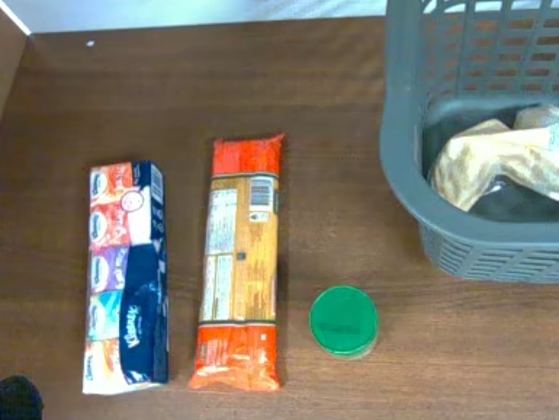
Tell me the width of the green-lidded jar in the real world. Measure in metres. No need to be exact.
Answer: 0.07 m.
